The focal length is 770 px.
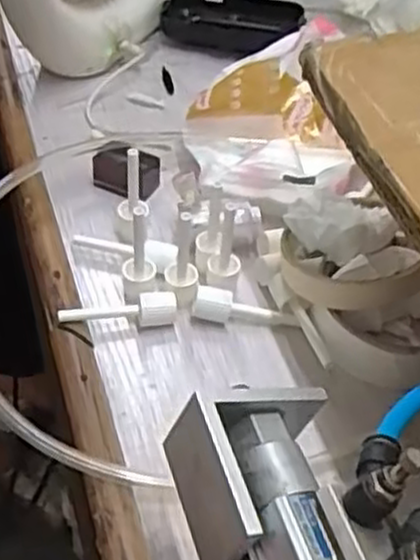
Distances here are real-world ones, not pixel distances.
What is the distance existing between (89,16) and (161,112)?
0.087 meters

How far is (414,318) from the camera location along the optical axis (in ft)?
1.465

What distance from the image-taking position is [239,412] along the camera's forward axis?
0.304 metres

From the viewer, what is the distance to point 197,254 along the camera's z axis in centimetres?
45.1

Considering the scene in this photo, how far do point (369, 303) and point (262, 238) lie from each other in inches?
3.63

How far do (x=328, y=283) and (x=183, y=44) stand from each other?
0.304m

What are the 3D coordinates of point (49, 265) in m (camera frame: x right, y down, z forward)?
(-0.094, -0.008, 0.447)

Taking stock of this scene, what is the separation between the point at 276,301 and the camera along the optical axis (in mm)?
447

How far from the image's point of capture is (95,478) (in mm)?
356

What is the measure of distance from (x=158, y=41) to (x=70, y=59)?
7.9 cm

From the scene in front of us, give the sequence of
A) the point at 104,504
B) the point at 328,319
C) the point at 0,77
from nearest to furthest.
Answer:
1. the point at 104,504
2. the point at 328,319
3. the point at 0,77

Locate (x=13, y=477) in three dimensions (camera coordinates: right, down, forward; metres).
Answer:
(-0.283, 0.284, 1.097)

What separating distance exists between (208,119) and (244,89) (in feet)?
0.100

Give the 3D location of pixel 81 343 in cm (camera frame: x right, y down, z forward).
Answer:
(-7.0, 3.4, 41.6)

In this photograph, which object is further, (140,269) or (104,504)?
(140,269)

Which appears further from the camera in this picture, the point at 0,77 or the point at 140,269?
the point at 0,77

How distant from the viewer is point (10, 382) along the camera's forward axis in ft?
3.653

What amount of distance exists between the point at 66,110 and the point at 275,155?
7.22 inches

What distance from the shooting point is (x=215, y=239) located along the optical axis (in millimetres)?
453

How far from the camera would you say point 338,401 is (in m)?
0.413

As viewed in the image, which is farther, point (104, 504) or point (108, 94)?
point (108, 94)

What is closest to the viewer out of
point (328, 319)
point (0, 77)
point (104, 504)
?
point (104, 504)

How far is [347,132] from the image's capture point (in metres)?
0.337
